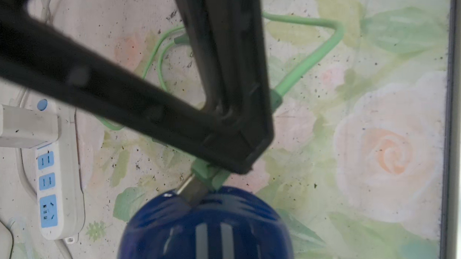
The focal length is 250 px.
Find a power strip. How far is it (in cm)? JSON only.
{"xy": [61, 211], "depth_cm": 28.6}
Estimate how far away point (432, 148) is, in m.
0.157
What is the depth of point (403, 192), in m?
0.162
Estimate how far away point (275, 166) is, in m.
0.201
